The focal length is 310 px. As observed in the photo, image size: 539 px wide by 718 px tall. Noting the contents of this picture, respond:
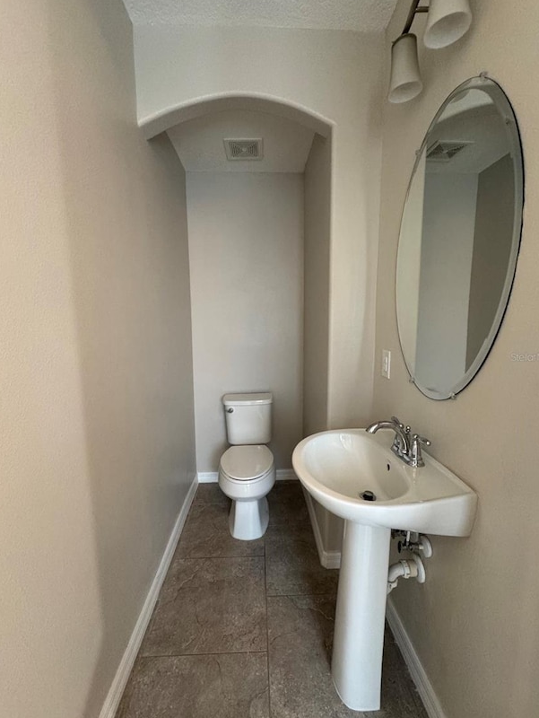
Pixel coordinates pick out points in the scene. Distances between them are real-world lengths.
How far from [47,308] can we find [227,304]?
165 centimetres

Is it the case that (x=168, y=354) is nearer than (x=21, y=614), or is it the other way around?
(x=21, y=614)

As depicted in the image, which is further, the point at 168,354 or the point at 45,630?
the point at 168,354

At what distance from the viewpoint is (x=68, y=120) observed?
2.92 feet

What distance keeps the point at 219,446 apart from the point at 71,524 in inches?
67.0

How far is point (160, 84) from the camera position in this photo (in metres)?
1.33

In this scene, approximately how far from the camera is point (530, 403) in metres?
0.68

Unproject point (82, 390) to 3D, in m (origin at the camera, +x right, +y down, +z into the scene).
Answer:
(-0.56, 0.10, 0.95)

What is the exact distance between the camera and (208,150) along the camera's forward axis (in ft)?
6.51

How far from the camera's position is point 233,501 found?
209 cm

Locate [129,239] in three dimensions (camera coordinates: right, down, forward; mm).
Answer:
(-580, -497, 1297)

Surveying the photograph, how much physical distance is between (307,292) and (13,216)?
1.81 m

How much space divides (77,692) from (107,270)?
4.16ft

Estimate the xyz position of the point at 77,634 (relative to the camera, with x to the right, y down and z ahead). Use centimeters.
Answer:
(-54, 78, 90)

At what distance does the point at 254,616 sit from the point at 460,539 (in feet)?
3.36

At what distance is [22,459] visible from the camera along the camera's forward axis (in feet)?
2.30

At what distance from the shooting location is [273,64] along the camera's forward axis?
1.31 meters

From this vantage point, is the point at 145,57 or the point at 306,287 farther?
the point at 306,287

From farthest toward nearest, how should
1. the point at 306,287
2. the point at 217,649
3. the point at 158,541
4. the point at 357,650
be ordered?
the point at 306,287 → the point at 158,541 → the point at 217,649 → the point at 357,650

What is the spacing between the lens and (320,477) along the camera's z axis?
1201 millimetres

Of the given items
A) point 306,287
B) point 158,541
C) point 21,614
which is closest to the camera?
point 21,614

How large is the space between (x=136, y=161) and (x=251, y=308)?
1.24 metres

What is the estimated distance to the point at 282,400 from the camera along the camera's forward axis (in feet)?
8.24
